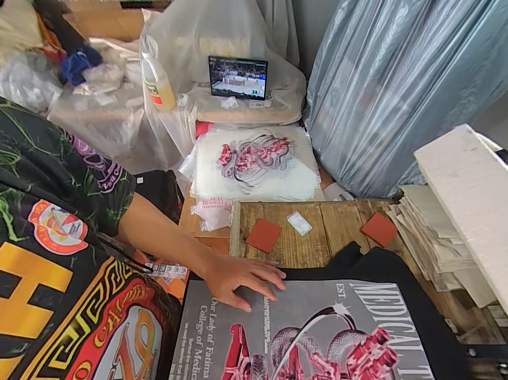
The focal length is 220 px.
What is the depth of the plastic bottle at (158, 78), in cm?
89.9
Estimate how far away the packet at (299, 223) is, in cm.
69.8
